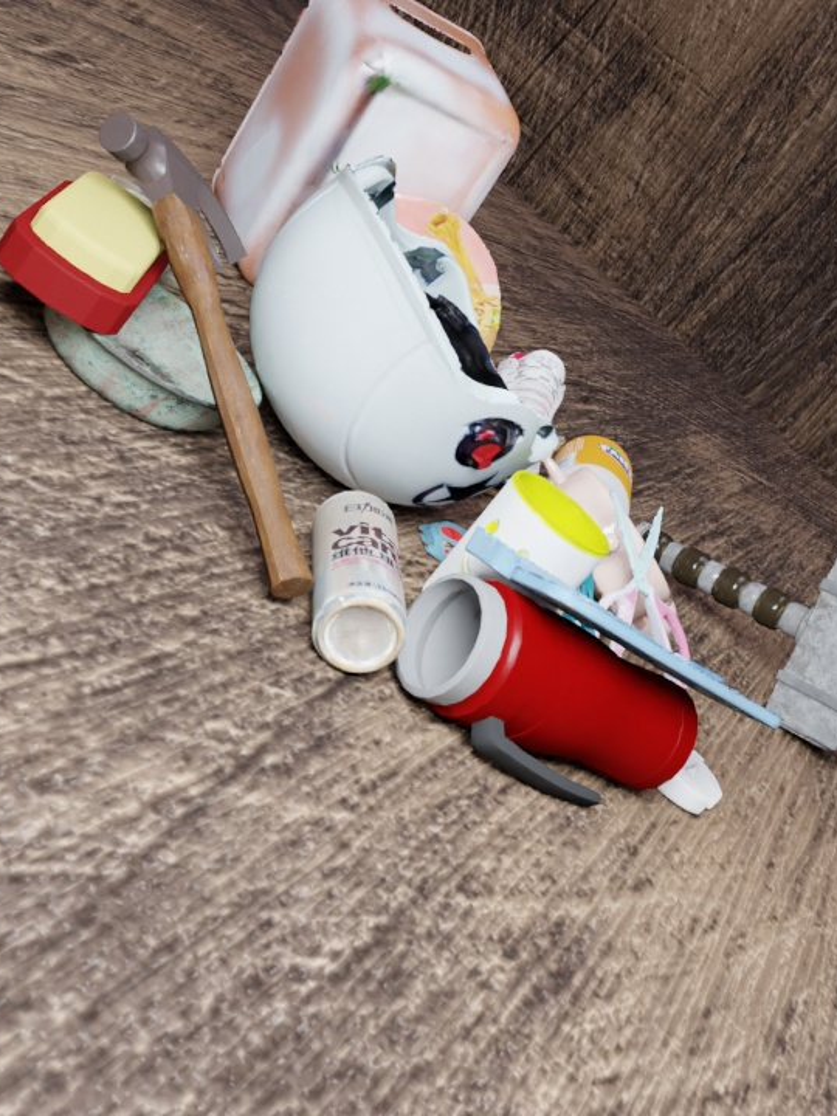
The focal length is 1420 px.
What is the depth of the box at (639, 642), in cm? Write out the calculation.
Opposite edges: (468, 539), (771, 727)
Real size across the line of sight ~ 22.1 cm
Apparent size = sqrt((771 - 468)**2 + (727 - 539)**2) = 357 px
Depth = focal length * real size / apparent size = 1420 * 22.1 / 357 = 87.9 cm
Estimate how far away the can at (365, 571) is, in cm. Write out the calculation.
Opposite edges: (357, 490), (356, 673)
Real size across the line of sight ~ 10.8 cm
Apparent size = sqrt((357 - 356)**2 + (673 - 490)**2) = 183 px
Depth = focal length * real size / apparent size = 1420 * 10.8 / 183 = 83.8 cm
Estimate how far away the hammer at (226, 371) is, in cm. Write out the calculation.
Opposite edges: (128, 114), (308, 591)
Real size across the line of sight ~ 30.6 cm
Apparent size = sqrt((308 - 128)**2 + (591 - 114)**2) = 510 px
Depth = focal length * real size / apparent size = 1420 * 30.6 / 510 = 85.2 cm
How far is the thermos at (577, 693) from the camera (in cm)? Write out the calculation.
Opposite edges: (408, 613), (717, 799)
Real size across the line of sight ~ 22.0 cm
Apparent size = sqrt((717 - 408)**2 + (799 - 613)**2) = 361 px
Depth = focal length * real size / apparent size = 1420 * 22.0 / 361 = 86.5 cm
